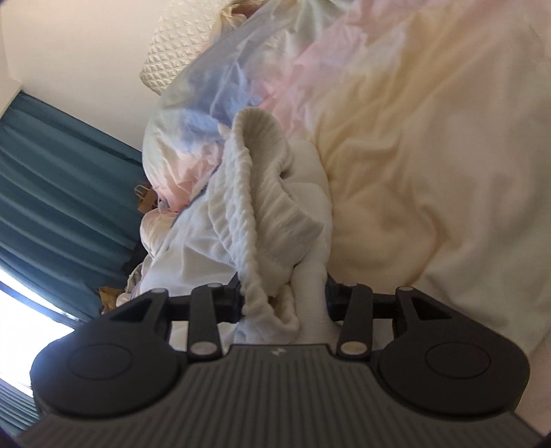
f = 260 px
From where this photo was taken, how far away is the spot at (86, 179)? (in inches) 65in, roughly.
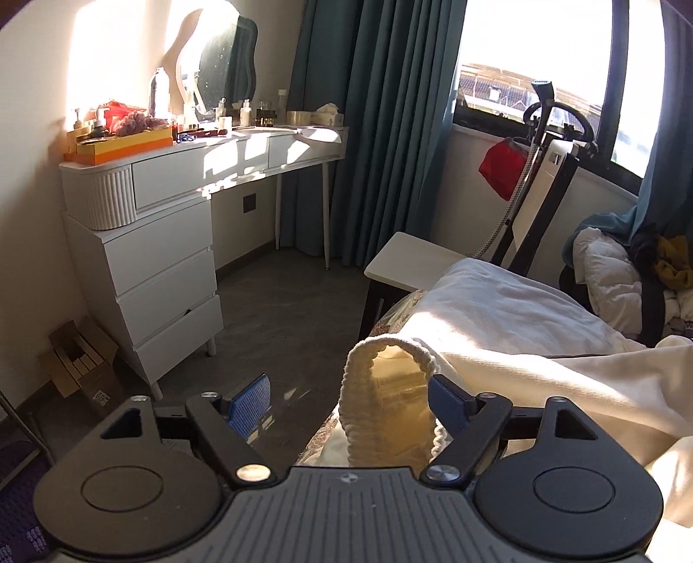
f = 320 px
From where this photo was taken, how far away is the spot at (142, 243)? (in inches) 28in, roughly.
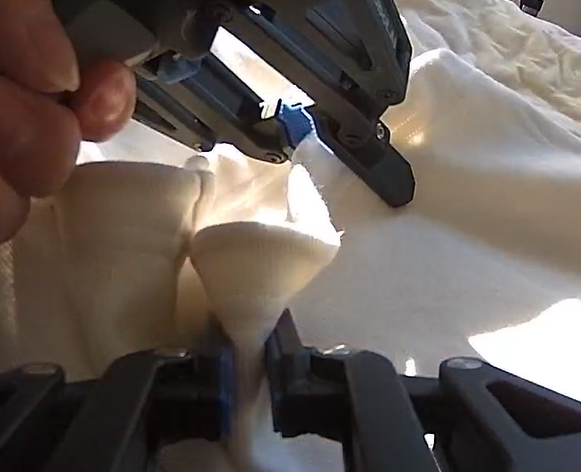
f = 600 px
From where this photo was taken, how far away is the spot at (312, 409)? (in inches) 4in, roughly.
